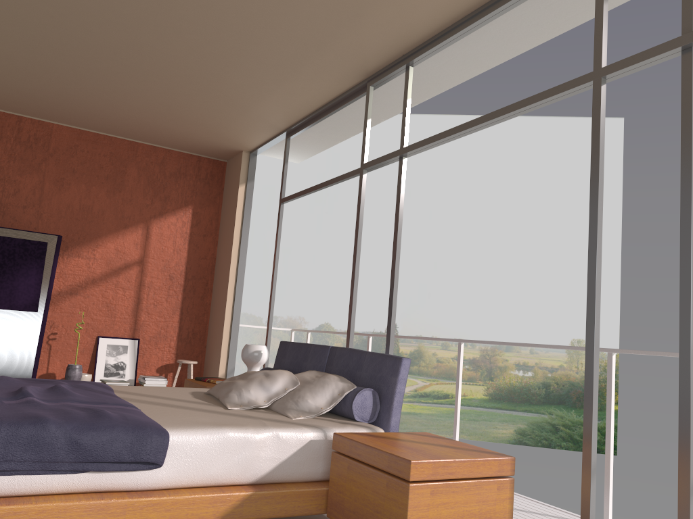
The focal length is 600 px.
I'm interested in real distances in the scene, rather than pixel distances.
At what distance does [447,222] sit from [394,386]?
20.9 metres

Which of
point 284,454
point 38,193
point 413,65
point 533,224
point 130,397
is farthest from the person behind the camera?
point 533,224

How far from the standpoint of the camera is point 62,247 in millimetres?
6680

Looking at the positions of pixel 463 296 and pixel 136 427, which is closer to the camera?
pixel 136 427

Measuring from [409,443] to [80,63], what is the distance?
14.2ft

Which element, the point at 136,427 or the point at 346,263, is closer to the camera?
the point at 136,427

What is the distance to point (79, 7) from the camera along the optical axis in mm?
4197

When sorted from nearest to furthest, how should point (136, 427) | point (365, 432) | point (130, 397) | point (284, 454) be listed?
point (136, 427), point (284, 454), point (365, 432), point (130, 397)

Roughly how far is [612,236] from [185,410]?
73.3ft

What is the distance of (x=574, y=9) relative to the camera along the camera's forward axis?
12.3 ft

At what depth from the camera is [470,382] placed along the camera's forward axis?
22.7 m

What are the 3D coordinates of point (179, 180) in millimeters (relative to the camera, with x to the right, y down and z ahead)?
(-2055, -979, 7392)

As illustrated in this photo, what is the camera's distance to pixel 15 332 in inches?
236

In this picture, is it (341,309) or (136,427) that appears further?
(341,309)

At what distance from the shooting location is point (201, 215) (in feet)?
24.6

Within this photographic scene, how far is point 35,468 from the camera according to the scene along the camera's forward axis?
2.30 meters

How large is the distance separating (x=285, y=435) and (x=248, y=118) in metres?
4.05

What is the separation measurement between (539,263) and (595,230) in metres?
21.0

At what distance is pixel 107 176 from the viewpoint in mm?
6971

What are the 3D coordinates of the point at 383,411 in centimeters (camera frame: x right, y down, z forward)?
(20, 84, 332)

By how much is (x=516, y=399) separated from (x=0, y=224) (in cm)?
1964

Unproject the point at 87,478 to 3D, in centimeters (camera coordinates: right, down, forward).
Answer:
(-104, 88, 241)

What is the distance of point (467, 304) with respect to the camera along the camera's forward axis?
23139 mm
